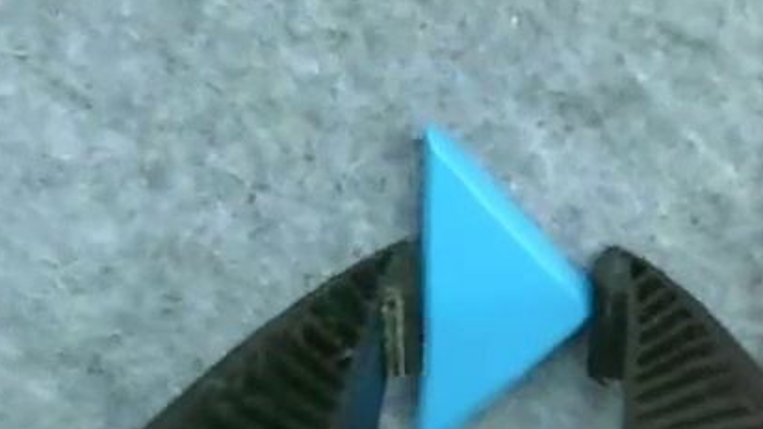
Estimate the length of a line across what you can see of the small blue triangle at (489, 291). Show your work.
True span ~ 2.3 cm
Edge pixels: (419, 290), (588, 293)
Apparent span = sqrt((588 - 419)**2 + (293 - 290)**2) = 169 px
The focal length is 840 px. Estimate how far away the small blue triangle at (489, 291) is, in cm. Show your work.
Distance = focal length * true span / apparent span = 840 * 2.3 / 169 = 11.4 cm
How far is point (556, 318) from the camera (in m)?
0.111
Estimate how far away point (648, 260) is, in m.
0.120
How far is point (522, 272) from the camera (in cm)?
11.1
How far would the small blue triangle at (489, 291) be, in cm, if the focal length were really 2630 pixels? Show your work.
Distance = focal length * true span / apparent span = 2630 * 2.3 / 169 = 35.8 cm
